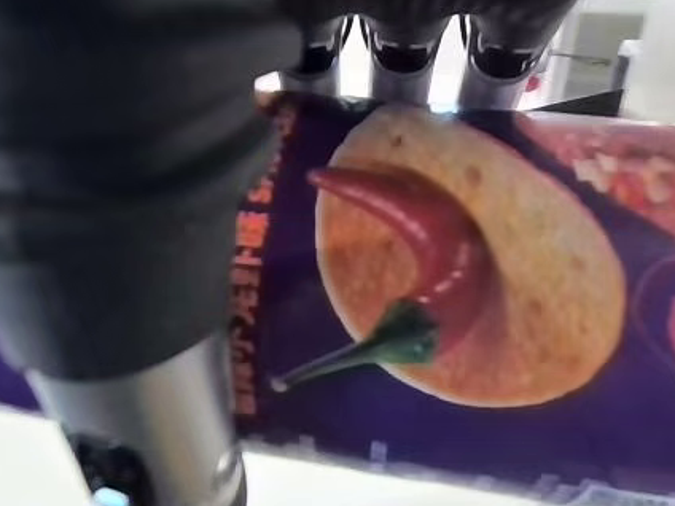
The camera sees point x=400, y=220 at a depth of 9 cm.
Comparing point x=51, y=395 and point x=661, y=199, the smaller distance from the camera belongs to point x=51, y=395.
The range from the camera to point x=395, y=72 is 12 cm.
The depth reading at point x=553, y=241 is 9 cm.
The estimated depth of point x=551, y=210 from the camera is 9 cm.
